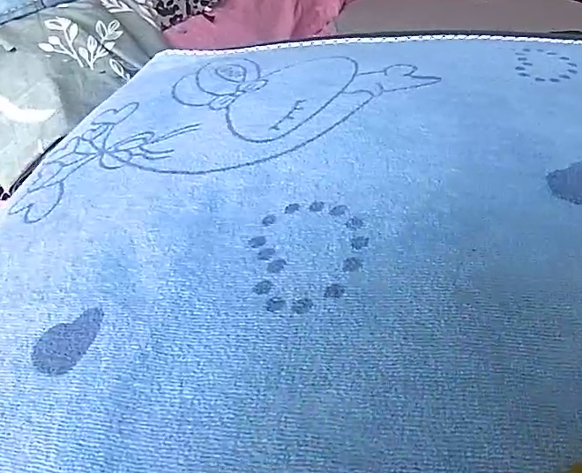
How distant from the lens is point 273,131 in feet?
1.009

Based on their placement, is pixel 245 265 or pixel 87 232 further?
pixel 87 232

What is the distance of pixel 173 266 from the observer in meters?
0.233

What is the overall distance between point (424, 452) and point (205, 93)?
1.006ft

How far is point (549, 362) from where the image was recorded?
16.0cm

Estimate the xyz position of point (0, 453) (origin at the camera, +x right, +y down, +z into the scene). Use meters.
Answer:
(-0.114, 0.073, 0.172)

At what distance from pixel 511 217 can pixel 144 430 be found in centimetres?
16.8

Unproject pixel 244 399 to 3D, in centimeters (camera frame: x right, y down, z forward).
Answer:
(-1.6, 5.2, 17.2)

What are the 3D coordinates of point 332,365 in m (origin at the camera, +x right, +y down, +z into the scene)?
(0.014, 0.043, 0.176)

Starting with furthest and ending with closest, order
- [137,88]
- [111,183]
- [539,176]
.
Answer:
1. [137,88]
2. [111,183]
3. [539,176]

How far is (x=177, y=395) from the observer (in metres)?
0.180

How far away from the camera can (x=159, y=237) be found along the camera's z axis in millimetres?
252

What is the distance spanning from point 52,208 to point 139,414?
0.168 meters

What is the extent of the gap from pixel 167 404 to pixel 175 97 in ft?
0.880

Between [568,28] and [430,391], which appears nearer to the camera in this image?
[430,391]

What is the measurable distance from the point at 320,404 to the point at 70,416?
9.2 cm

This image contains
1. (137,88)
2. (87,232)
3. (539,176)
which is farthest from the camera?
(137,88)

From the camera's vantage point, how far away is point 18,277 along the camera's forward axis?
25.3 centimetres

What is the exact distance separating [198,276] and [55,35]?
2.682 ft

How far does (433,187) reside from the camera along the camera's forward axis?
0.241m

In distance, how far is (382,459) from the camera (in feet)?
0.479

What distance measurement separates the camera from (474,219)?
221 mm

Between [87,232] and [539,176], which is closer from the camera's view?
[539,176]
